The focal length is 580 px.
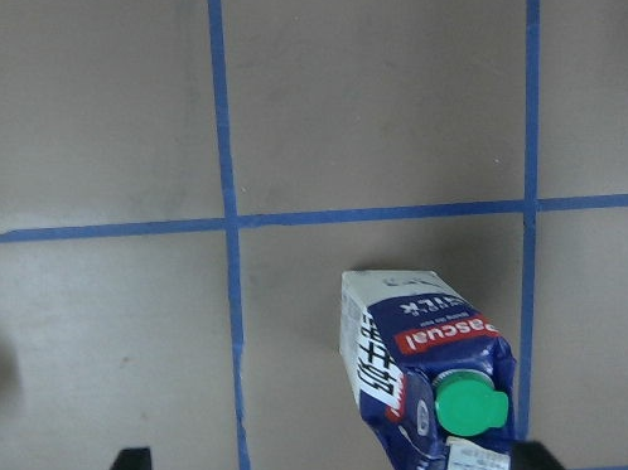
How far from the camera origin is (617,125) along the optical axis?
46.6cm

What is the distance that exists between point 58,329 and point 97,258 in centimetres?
6.9

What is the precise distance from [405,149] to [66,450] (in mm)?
380

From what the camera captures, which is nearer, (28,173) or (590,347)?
(28,173)

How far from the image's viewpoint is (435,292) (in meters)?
0.366

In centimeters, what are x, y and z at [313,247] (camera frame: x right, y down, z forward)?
(-0.1, 1.0, 46.9)

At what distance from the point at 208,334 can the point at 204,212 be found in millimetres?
102

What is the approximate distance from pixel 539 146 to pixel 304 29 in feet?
0.669

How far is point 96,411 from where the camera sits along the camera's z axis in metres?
0.483

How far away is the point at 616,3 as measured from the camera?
1.476 feet

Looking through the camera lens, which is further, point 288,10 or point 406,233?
point 406,233

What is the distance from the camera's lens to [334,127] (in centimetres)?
45.4

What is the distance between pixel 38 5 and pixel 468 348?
385mm

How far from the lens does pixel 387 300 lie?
1.202 feet

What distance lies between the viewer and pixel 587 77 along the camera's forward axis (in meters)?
0.458

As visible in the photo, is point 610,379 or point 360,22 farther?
point 610,379

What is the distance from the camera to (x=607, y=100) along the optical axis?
1.516ft

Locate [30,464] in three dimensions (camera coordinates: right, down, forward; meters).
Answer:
(-0.243, 0.198, 0.488)

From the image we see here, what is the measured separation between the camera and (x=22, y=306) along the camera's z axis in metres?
0.464

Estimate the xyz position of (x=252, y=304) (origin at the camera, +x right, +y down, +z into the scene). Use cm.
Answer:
(-5.0, 5.7, 47.4)

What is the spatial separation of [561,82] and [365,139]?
0.514 feet
